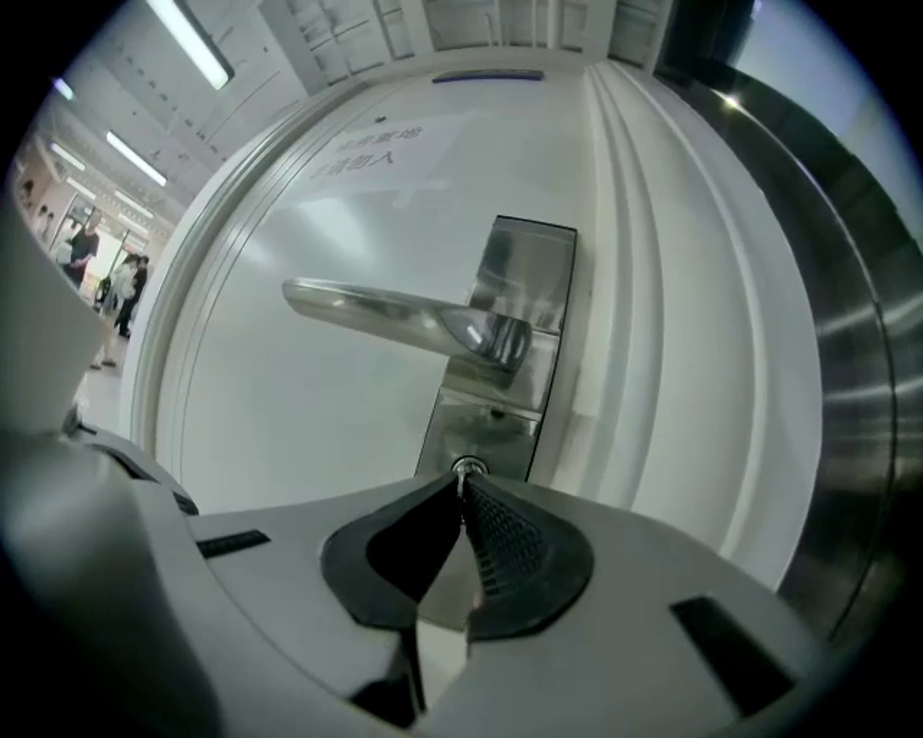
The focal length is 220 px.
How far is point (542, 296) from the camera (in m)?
0.142
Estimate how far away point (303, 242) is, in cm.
20.8
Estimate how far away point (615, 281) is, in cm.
11.2
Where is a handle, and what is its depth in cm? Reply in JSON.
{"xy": [479, 336], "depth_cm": 8.1}
